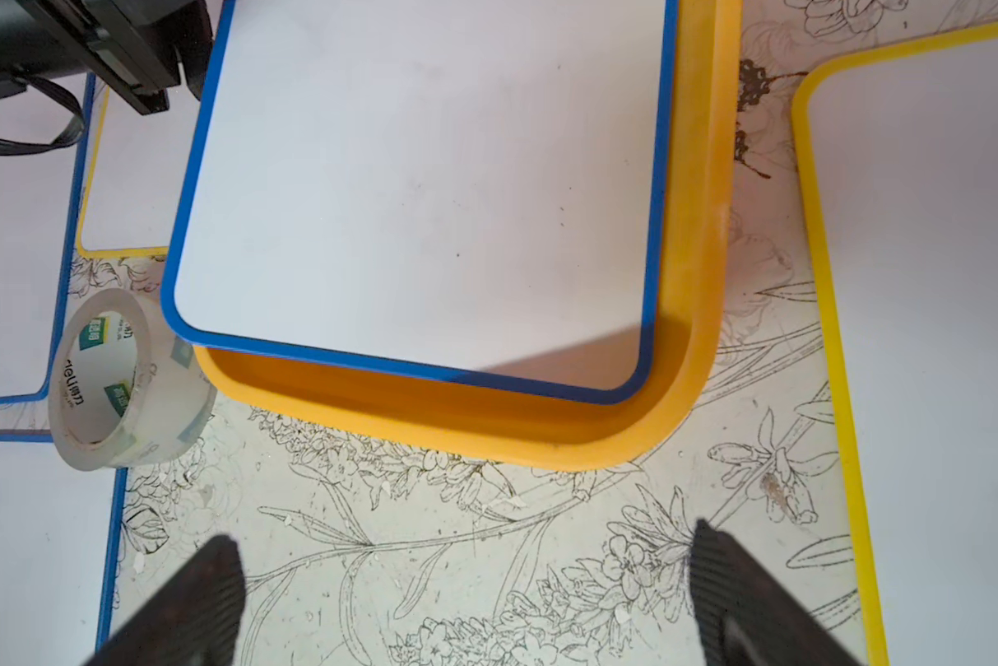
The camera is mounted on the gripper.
The tape roll located at (x=151, y=429), relative to the gripper: left side or right side?
Answer:
left
Relative move from jaws to the whiteboard located at (x=420, y=216) in inches?
Answer:
left 0.7; up 0.1; forward 5.5
What is the remaining forward travel for the fingers to reach the tape roll located at (x=151, y=429) in inches?
Answer:
7.5
